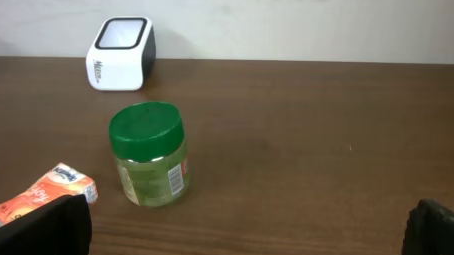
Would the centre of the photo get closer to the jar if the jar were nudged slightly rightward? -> yes
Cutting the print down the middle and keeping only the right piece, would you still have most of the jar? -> no
